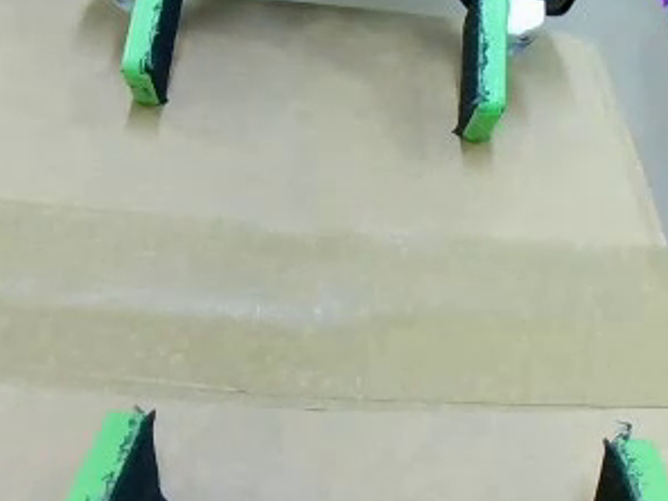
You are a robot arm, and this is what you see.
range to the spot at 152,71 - 0.21 meters
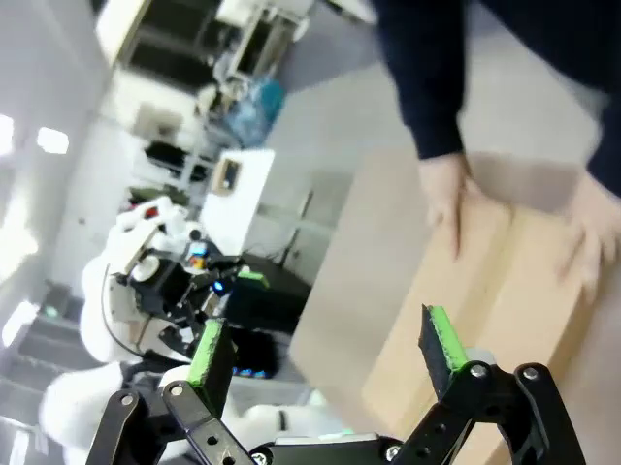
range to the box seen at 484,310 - 0.41 meters
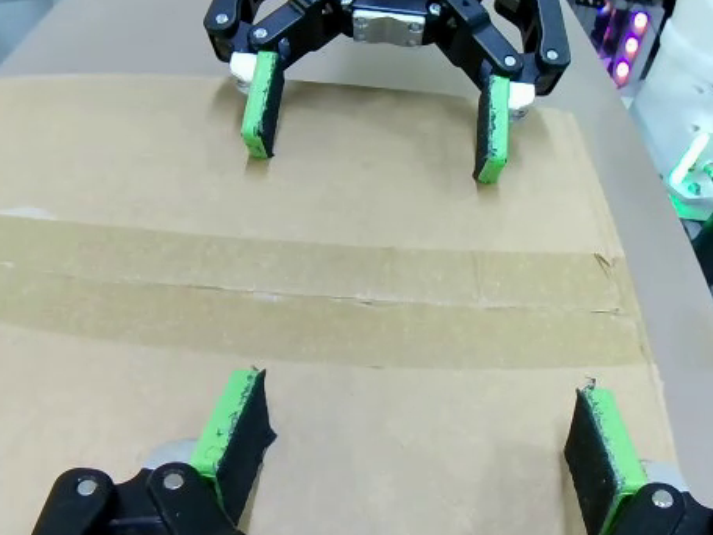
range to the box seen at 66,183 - 0.21 meters
